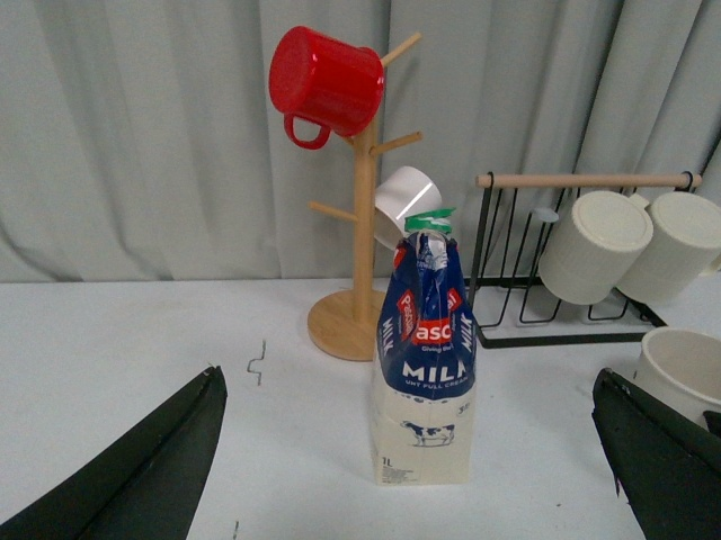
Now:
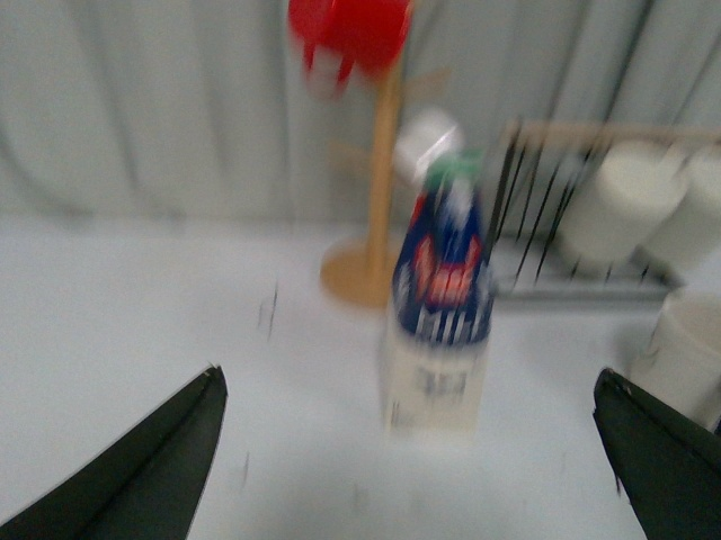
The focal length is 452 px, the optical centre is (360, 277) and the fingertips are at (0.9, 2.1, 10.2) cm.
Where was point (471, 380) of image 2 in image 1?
[459, 431]
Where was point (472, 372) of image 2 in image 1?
[460, 423]
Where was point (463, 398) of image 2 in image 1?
[453, 449]
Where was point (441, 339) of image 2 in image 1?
[426, 391]
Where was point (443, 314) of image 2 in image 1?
[426, 367]
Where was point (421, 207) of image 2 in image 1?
[400, 264]
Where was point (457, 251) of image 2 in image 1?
[436, 306]
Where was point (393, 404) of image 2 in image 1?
[384, 458]
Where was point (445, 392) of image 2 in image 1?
[434, 443]
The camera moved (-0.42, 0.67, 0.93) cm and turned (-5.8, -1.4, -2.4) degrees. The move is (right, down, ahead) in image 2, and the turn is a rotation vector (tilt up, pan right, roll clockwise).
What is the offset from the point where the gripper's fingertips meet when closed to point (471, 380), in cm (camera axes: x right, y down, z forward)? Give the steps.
Match in image 1: (459, 431)
Lens distortion: small
Corrected for the turn = (459, 431) rotated by (5.8, 1.4, 2.4) degrees = (462, 386)
Disparity in x = 462 - 471 = -9 px, too small to triangulate
Estimated depth ≈ 31.0 cm
Right of the camera = (x - centre x) · depth / focal length = (471 - 360) · 31.0 / 452 = 7.6 cm
Down from the camera = (y - centre y) · depth / focal length = (380 - 277) · 31.0 / 452 = 7.1 cm
From the fingertips = (right, down, depth) - fingertips = (7.6, 7.1, 31.0) - (0.9, 2.1, 10.2) = (6.7, 5.0, 20.8) cm
If I closed now, would that point be between the fingertips? no
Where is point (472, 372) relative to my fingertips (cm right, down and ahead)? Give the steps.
Match in image 1: (460, 423)
Lens distortion: small
Corrected for the turn = (460, 423) rotated by (5.8, 1.4, 2.4) degrees = (464, 379)
Disparity in x = 464 - 472 = -8 px, too small to triangulate
Estimated depth ≈ 30.4 cm
Right of the camera = (x - centre x) · depth / focal length = (472 - 360) · 30.4 / 452 = 7.5 cm
Down from the camera = (y - centre y) · depth / focal length = (372 - 277) · 30.4 / 452 = 6.4 cm
From the fingertips = (right, down, depth) - fingertips = (7.5, 6.4, 30.4) - (0.9, 2.1, 10.2) = (6.6, 4.3, 20.2) cm
If I closed now, would that point be between the fingertips? no
